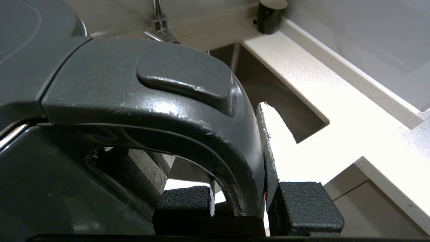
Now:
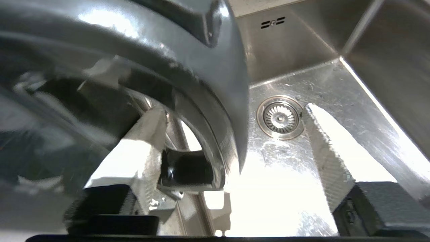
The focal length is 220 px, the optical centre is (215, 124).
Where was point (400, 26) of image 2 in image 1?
[247, 71]
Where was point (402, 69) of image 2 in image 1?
[256, 94]
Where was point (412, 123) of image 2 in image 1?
hidden
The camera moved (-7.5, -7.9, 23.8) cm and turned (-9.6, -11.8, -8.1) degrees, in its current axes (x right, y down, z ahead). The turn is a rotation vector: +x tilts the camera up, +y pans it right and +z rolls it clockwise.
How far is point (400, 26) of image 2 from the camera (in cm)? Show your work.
Same point in image 1: (247, 71)
Lens distortion: small
Corrected for the turn = (247, 71) rotated by (9.6, 11.8, 8.1) degrees = (310, 35)
Disparity in x = 310 - 400 = -90 px
Pixels from centre = 310 - 215 = 95 px
Depth = (focal length * move right - pixels from centre * move ahead) / disparity = (220 * (-7.5) - 95 * 23.8) / (-90) = (-1650 - 2261) / (-90) = -3911 / (-90) = 43.5 cm
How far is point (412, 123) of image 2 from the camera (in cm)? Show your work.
Same point in image 1: hidden, so can't triangulate
Depth: about 46.5 cm
